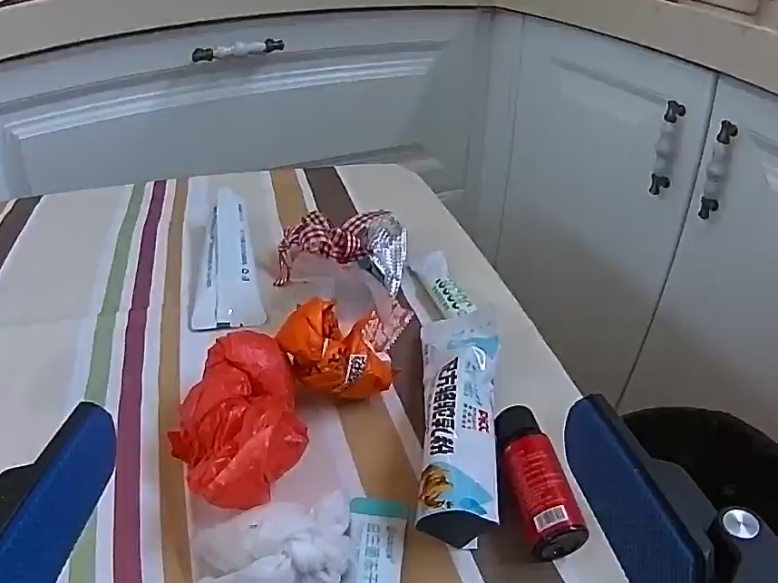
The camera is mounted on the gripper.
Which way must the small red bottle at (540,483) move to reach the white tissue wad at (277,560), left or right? left
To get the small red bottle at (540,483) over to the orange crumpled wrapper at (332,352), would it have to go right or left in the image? left
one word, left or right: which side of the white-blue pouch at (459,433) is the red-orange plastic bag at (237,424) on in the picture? left
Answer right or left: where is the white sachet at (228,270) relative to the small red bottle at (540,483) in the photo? left
